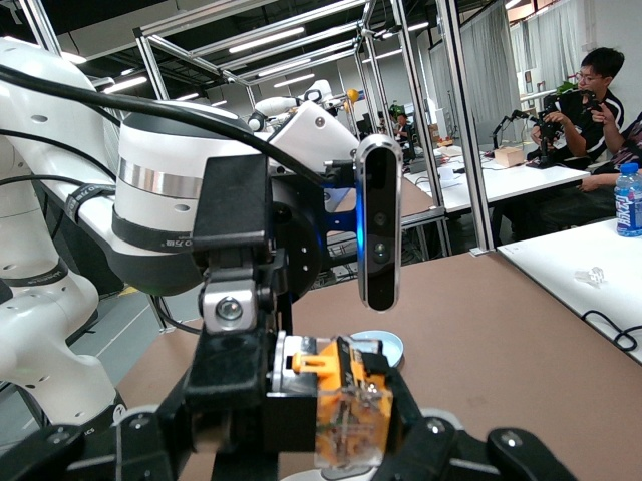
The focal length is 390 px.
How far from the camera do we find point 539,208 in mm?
2090

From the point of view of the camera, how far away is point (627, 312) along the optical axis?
815 millimetres

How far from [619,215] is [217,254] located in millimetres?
1378

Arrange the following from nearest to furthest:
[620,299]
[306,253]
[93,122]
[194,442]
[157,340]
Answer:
1. [194,442]
2. [306,253]
3. [93,122]
4. [620,299]
5. [157,340]

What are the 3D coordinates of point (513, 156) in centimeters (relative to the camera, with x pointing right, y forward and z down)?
(120.8, 245.9, -54.4)

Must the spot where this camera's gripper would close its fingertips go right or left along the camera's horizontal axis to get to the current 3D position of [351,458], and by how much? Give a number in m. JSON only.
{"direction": "right", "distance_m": 0.020}

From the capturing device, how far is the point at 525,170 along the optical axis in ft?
7.57

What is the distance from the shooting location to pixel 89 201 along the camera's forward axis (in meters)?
0.37

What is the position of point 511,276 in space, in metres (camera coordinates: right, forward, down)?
(0.531, 1.094, 0.096)

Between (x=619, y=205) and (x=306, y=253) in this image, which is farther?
(x=619, y=205)

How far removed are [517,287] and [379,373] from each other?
103.1 centimetres

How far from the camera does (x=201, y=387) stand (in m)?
0.12

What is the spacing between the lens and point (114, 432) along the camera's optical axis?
0.353 ft

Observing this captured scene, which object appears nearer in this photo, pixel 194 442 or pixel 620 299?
pixel 194 442

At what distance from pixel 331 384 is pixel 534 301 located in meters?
0.97

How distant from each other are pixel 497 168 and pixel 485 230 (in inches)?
58.54

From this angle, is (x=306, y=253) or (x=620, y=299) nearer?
(x=306, y=253)

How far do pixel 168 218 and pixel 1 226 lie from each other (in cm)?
49.3

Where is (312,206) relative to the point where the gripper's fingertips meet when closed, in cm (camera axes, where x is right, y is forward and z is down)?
(0.5, 5.2, -7.9)

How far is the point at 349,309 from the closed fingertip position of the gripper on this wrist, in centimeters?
101.8

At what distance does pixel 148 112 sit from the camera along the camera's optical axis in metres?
0.17

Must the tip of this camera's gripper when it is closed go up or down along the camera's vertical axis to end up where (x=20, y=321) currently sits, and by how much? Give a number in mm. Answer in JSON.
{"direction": "down", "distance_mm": 63}

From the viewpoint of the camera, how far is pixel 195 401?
0.373ft

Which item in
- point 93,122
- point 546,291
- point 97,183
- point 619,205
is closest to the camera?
point 97,183

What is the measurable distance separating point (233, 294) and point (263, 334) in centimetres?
1.7

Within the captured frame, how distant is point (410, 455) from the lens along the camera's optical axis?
97 mm

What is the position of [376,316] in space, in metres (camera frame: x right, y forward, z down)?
(0.148, 1.085, 0.207)
